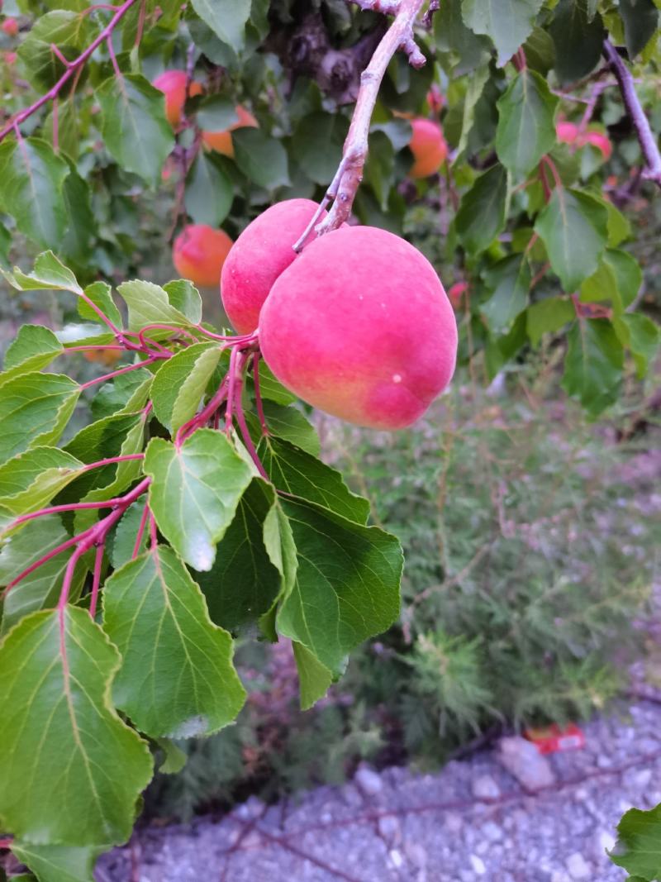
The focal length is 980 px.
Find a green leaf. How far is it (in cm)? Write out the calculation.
Pixel: (172, 647)
Edges: (136, 560), (198, 734)
Size in the image = √((198 − 136)² + (734 − 560)²) = 185 px
Actual size ≈ 4.7 cm
Distance from the camera = focal length × actual size / size in the image = 980 × 4.7 / 185 = 24.9 cm
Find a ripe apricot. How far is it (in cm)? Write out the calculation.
Pixel: (361, 329)
Edges: (303, 251), (423, 412)
Size in the image = √((423 − 303)² + (412 − 251)²) = 201 px
Actual size ≈ 5.4 cm
Distance from the camera = focal length × actual size / size in the image = 980 × 5.4 / 201 = 26.3 cm
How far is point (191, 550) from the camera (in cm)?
23.7
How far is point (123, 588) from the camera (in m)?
0.249
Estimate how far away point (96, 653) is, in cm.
24.0
